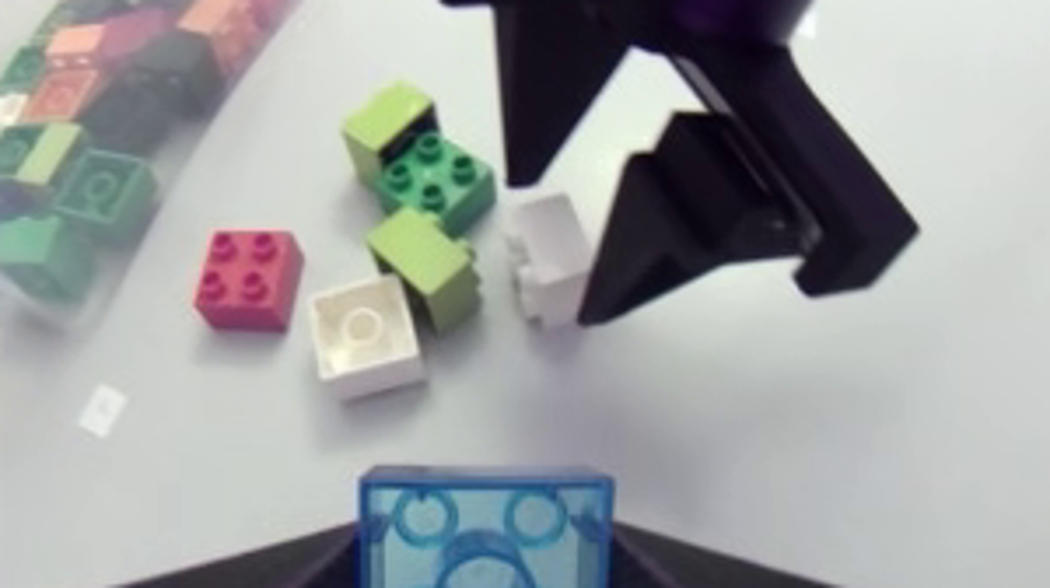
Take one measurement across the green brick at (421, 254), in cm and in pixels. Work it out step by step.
Real size ≈ 4.1 cm
Endpoints: (392, 219), (471, 312)
Apparent size = √((471 − 392)² + (312 − 219)²) = 122 px
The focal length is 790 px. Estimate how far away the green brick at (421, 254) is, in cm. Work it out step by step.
Depth = focal length × real size / apparent size = 790 × 4.1 / 122 = 26.5 cm
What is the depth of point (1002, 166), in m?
0.285
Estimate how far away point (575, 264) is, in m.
0.245
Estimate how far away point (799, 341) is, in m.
0.259
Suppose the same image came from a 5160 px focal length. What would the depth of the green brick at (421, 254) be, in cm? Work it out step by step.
Depth = focal length × real size / apparent size = 5160 × 4.1 / 122 = 173.4 cm
